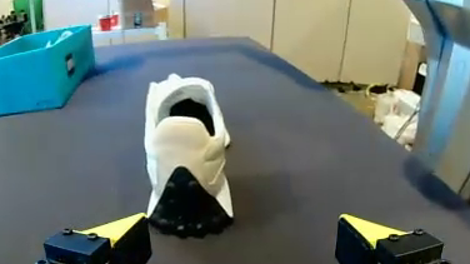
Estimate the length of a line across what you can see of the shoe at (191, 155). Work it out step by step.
Real size ~ 7.6 cm
Edges: (145, 157), (225, 154)
Apparent size = sqrt((225 - 145)**2 + (157 - 154)**2) = 80 px
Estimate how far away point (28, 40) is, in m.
0.662
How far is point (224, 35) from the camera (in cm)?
232.4
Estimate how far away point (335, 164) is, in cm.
37.4
